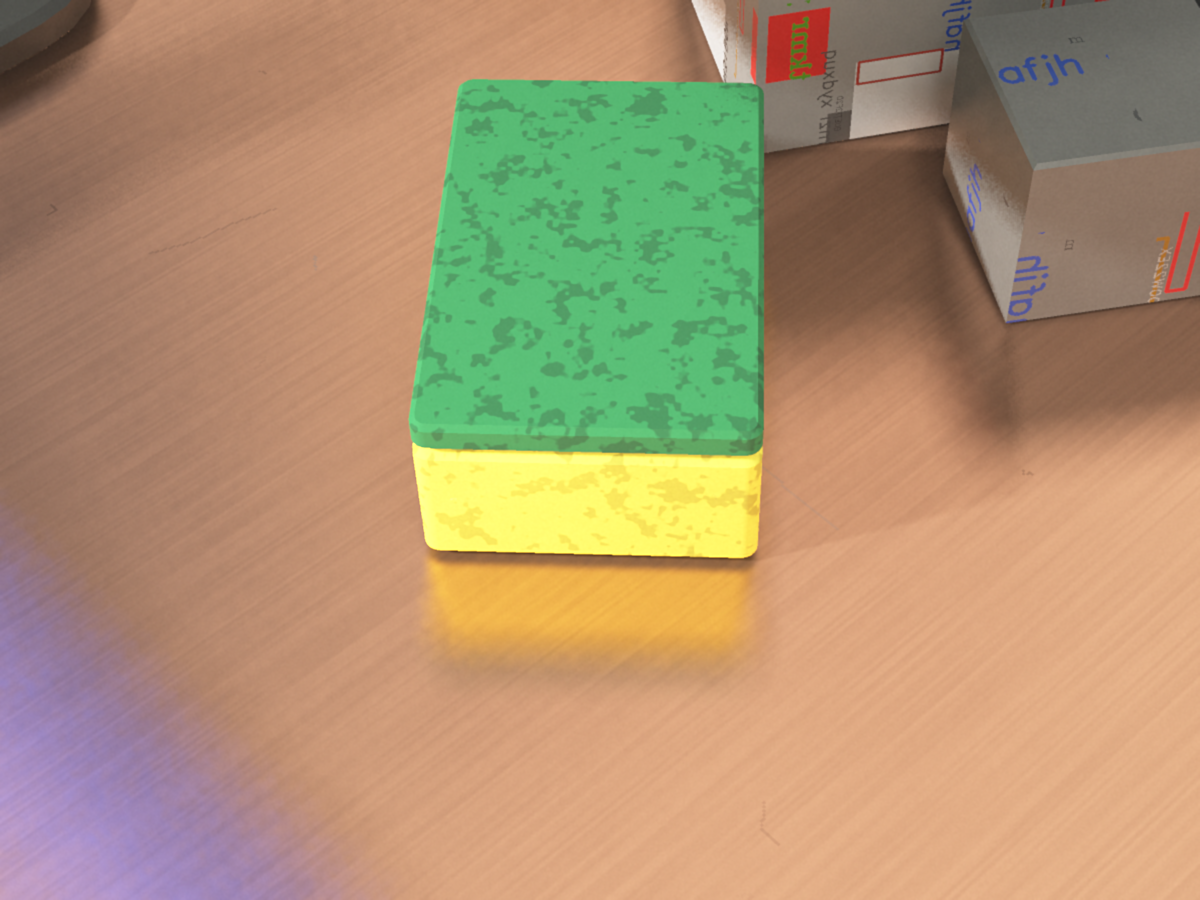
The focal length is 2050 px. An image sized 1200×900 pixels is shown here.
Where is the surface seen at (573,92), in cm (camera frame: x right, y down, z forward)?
(-0.5, -6.7, 38.2)

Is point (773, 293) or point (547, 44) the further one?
point (547, 44)

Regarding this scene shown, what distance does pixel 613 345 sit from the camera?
34.0 cm

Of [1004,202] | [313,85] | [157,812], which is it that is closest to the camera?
[157,812]

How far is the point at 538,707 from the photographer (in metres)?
0.334

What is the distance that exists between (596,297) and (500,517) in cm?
4.1

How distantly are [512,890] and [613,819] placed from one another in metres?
0.020

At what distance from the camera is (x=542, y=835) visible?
0.319 m

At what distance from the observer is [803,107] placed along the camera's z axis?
0.413 metres

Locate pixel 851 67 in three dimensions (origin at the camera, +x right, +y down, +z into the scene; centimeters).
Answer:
(5.0, -7.6, 40.7)

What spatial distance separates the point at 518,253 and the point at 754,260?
0.041m

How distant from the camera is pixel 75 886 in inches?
12.41

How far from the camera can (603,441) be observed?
0.329 meters

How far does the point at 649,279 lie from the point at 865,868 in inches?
4.13

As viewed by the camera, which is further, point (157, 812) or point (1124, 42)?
point (1124, 42)

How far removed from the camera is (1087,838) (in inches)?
12.45

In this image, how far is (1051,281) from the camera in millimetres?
380
